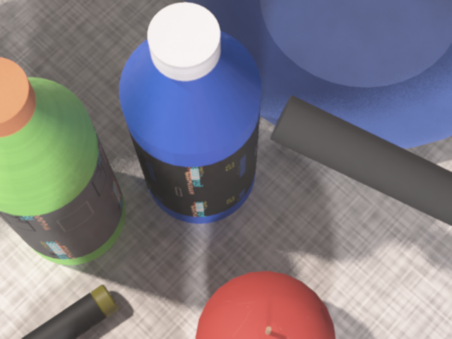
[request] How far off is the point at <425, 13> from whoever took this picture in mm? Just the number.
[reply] 521
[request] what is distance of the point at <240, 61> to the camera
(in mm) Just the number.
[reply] 367
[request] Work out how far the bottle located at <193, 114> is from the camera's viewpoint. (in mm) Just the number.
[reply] 355
